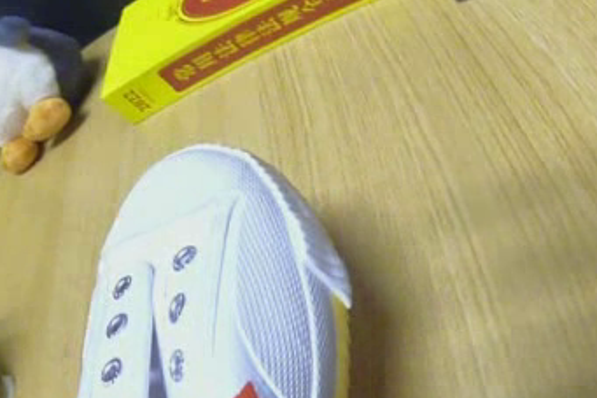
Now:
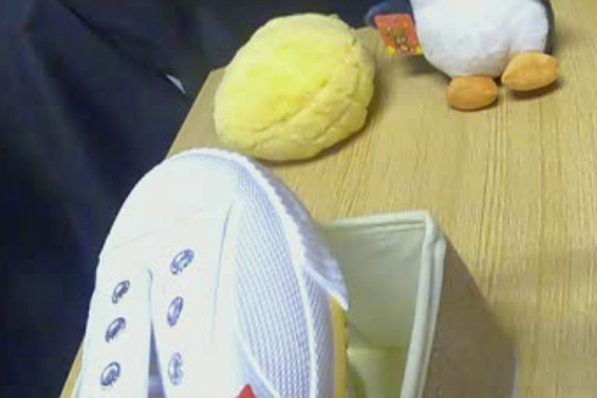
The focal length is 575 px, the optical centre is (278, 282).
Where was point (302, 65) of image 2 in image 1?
out of view
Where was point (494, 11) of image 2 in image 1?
out of view
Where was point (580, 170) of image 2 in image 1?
[73, 194]
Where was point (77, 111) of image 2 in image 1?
out of view
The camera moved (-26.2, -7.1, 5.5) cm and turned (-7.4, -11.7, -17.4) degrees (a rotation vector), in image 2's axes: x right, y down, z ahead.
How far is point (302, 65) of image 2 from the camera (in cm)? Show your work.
Same point in image 1: out of view, so can't triangulate
Depth ≈ 47.3 cm
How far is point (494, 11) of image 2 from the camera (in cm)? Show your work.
Same point in image 1: out of view, so can't triangulate
Depth ≈ 39.8 cm
